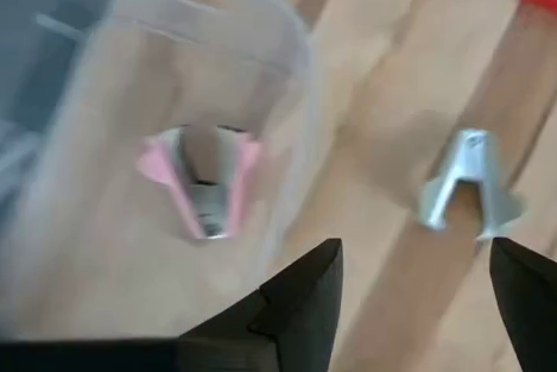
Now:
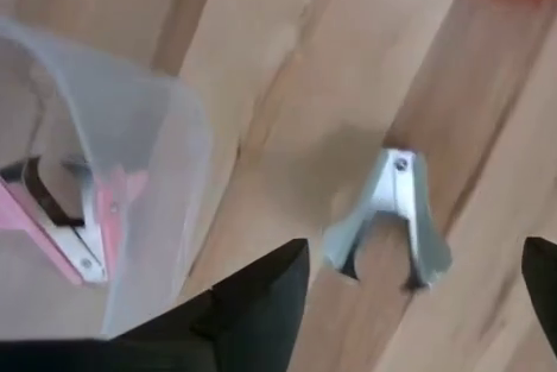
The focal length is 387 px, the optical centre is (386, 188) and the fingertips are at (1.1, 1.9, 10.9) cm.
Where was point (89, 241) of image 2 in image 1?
[214, 200]
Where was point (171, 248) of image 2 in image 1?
[273, 211]
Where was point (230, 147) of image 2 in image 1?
[331, 127]
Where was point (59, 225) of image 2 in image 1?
[194, 184]
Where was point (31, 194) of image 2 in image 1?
[180, 156]
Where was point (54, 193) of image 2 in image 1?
[193, 156]
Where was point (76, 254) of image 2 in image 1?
[202, 211]
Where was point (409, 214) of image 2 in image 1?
[479, 180]
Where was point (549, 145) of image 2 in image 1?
out of view
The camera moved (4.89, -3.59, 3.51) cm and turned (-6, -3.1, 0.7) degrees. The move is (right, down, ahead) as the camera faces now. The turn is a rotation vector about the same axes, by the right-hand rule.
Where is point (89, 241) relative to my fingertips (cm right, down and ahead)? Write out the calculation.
In image 1: (214, 200)
Lens distortion: small
With the camera's turn undone = (214, 200) rotated by (6, 3.1, -0.7) degrees = (238, 162)
Shift in x = 238 - 89 = 149 px
Pixels from centre = 238 - 386 = -148 px
Depth = (focal length * move right - pixels from centre * move ahead) / shift = (387 * 4.89 - (-148) * 3.51) / 149 = (1892.43 - (-519.48)) / 149 = 2411.91 / 149 = 16.2 cm
Right of the camera: about -12.6 cm
Down from the camera: about 2.3 cm
From the fingertips = (right, down, depth) - fingertips = (-12.6, 2.3, 16.2) - (1.1, 1.9, 10.9) = (-13.7, 0.4, 5.3) cm
Between the fingers? no
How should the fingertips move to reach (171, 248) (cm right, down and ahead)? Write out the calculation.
In image 1: (273, 211)
Lens distortion: small
With the camera's turn undone = (273, 211) rotated by (6, 3.1, -0.7) degrees = (296, 172)
Shift in x = 296 - 171 = 125 px
Pixels from centre = 296 - 386 = -90 px
Depth = (focal length * move right - pixels from centre * move ahead) / shift = (387 * 4.89 - (-90) * 3.51) / 125 = (1892.43 - (-315.9)) / 125 = 2208.33 / 125 = 17.7 cm
Right of the camera: about -10.0 cm
Down from the camera: about 2.8 cm
From the fingertips = (right, down, depth) - fingertips = (-10.0, 2.8, 17.7) - (1.1, 1.9, 10.9) = (-11.1, 0.9, 6.8) cm
Between the fingers? no
